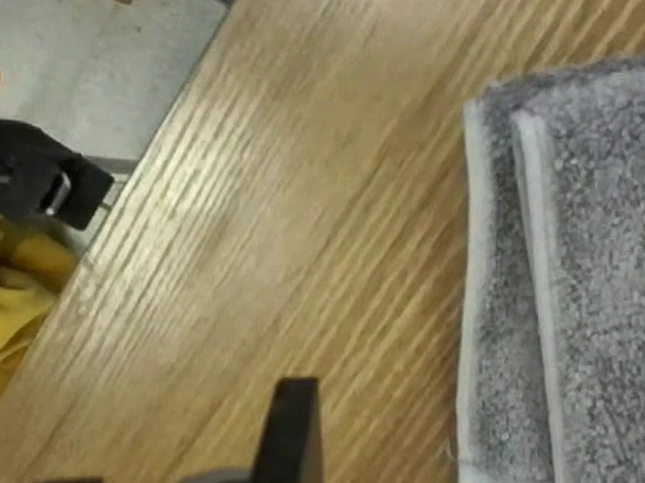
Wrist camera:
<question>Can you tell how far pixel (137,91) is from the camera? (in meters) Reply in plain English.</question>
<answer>The distance between the lens and pixel (137,91) is 1.068m.</answer>
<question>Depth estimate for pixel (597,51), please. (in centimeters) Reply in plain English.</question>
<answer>Relative to the camera, pixel (597,51) sits at a depth of 26.0cm.</answer>
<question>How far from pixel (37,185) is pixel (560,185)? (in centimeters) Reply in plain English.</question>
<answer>Measured point to point, pixel (560,185) and pixel (37,185) are 16.3cm apart.</answer>
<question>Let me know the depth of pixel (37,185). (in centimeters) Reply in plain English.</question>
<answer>Pixel (37,185) appears at a camera distance of 29.8cm.</answer>
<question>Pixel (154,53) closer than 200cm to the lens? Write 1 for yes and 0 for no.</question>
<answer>1</answer>
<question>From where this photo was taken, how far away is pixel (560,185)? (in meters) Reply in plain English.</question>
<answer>The depth of pixel (560,185) is 0.238m.</answer>
